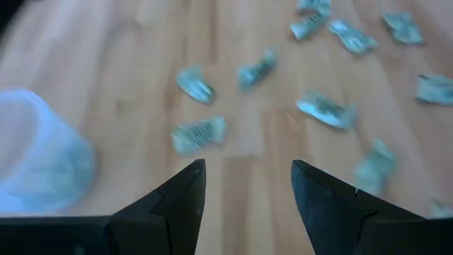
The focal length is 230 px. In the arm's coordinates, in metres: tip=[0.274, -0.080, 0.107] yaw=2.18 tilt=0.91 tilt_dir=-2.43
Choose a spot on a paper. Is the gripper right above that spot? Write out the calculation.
Paper: pixel (191, 82)
Spot straight below the gripper: (257, 215)
Offset right in the picture ≈ -0.067 m
Offset up in the picture ≈ 0.150 m
Picture right, in the arm's axes = (cos(yaw), sin(yaw)) = (cos(2.18), sin(2.18)) = (-0.572, 0.820)
Picture up, in the arm's axes = (-sin(yaw), cos(yaw)) = (-0.820, -0.572)
Move = offset right * picture right + offset up * picture up = -0.067 * (-0.572, 0.820) + 0.150 * (-0.820, -0.572) = (-0.085, -0.141) m
Goal = tip + move = (0.274, -0.080) + (-0.085, -0.141) = (0.189, -0.221) m
Distance to move = sqrt((-0.085)^2 + (-0.141)^2) = 0.165 m
Lined up (within 0.02 m)? 0.165 >= 0.02, so no
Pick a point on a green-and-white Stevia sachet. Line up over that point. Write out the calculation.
Green-and-white Stevia sachet: pixel (199, 134)
Spot straight below the gripper: (257, 215)
Offset right in the picture ≈ -0.055 m
Offset up in the picture ≈ 0.082 m
Picture right, in the arm's axes = (cos(yaw), sin(yaw)) = (cos(2.18), sin(2.18)) = (-0.572, 0.820)
Picture up, in the arm's axes = (-sin(yaw), cos(yaw)) = (-0.820, -0.572)
Move = offset right * picture right + offset up * picture up = -0.055 * (-0.572, 0.820) + 0.082 * (-0.820, -0.572) = (-0.036, -0.092) m
Goal = tip + move = (0.274, -0.080) + (-0.036, -0.092) = (0.238, -0.172) m
Distance to move = sqrt((-0.036)^2 + (-0.092)^2) = 0.099 m
Lined up to begin with (within 0.02 m)? 0.099 >= 0.02, so no
